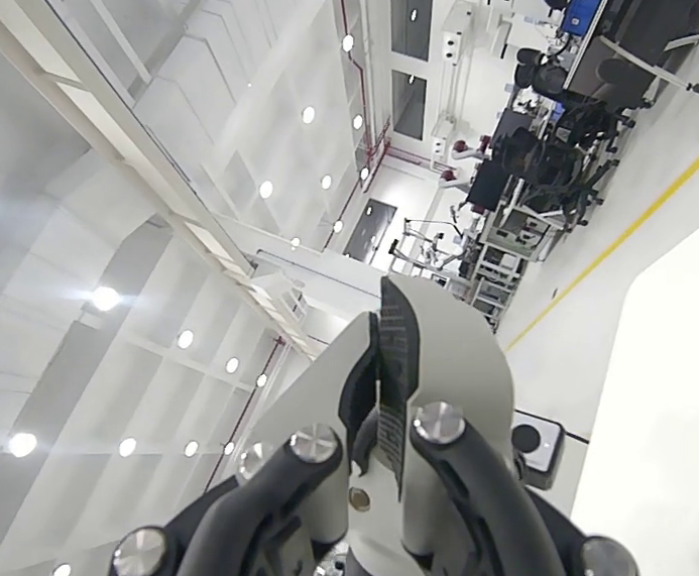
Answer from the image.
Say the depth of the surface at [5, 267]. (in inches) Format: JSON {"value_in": 148.9}
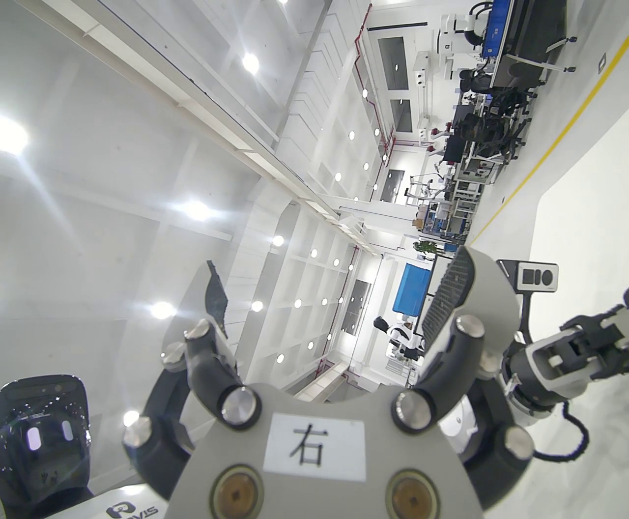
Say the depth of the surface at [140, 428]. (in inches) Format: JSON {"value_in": 2.8}
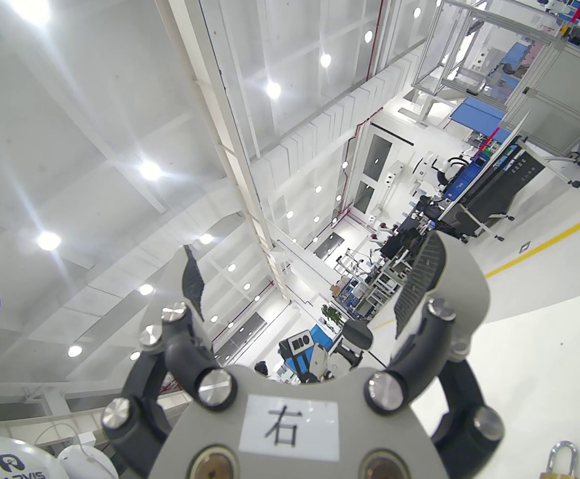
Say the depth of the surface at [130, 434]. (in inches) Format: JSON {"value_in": 2.5}
